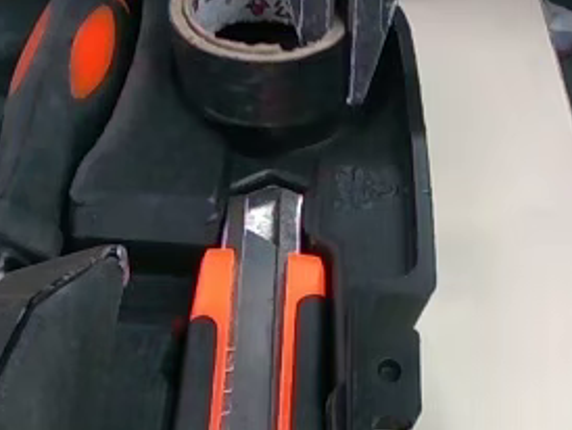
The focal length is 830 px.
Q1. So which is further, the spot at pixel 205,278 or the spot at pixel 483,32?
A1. The spot at pixel 483,32.

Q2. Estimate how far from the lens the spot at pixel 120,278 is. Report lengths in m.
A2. About 0.11 m.

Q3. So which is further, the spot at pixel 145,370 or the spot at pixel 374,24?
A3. The spot at pixel 374,24.

